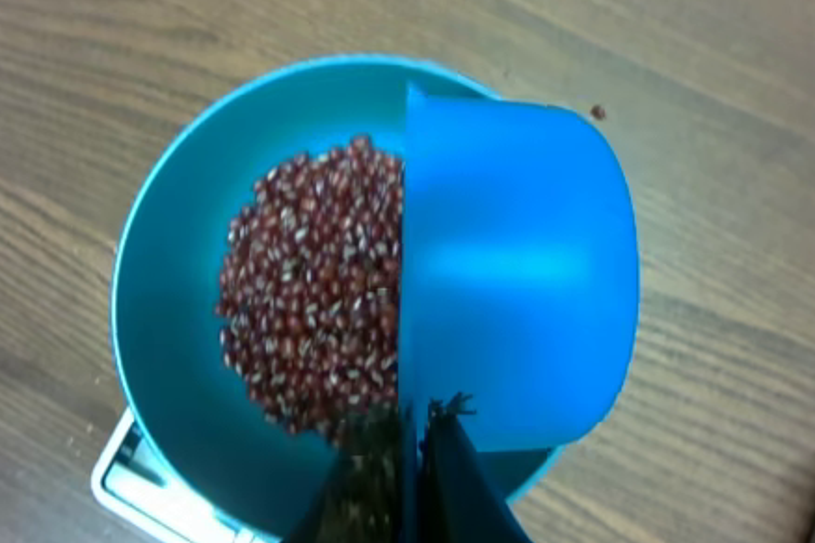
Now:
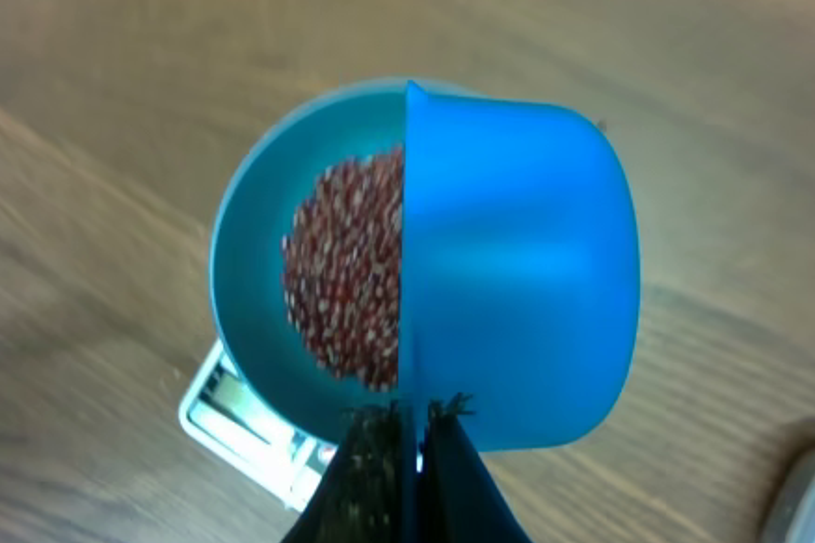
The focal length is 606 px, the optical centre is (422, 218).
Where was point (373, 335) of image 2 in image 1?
[335, 378]
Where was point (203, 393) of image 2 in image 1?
[121, 454]
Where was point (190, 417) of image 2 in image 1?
[106, 485]
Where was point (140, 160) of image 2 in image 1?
[33, 160]
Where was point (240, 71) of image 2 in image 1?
[159, 47]
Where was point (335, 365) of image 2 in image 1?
[289, 417]
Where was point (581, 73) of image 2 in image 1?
[573, 46]
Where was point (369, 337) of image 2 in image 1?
[331, 381]
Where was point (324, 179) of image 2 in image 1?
[267, 180]
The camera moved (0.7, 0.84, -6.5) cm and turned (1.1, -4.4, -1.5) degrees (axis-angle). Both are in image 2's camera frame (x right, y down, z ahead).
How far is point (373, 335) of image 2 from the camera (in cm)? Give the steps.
Same point in image 1: (335, 378)
Lens distortion: small
With the camera's turn undone = (335, 378) rotated by (-1.1, 4.4, 1.5) degrees = (377, 387)
Parallax in y = 387 - 335 = 52 px
Pixels from centre = 387 - 218 = 169 px
Depth = (focal length · move down - pixels from centre · move ahead) / parallax = (606 · 0.84 - 169 · (-6.5)) / 52 = (509.04 - (-1098.5)) / 52 = 1607.54 / 52 = 30.9 cm
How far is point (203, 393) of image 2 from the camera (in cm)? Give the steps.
Same point in image 1: (121, 454)
Lens distortion: small
With the camera's turn undone = (121, 454) rotated by (-1.1, 4.4, 1.5) degrees = (169, 452)
Parallax in y = 452 - 393 = 59 px
Pixels from centre = 452 - 218 = 234 px
Depth = (focal length · move down - pixels from centre · move ahead) / parallax = (606 · 0.84 - 234 · (-6.5)) / 59 = (509.04 - (-1521)) / 59 = 2030.04 / 59 = 34.4 cm
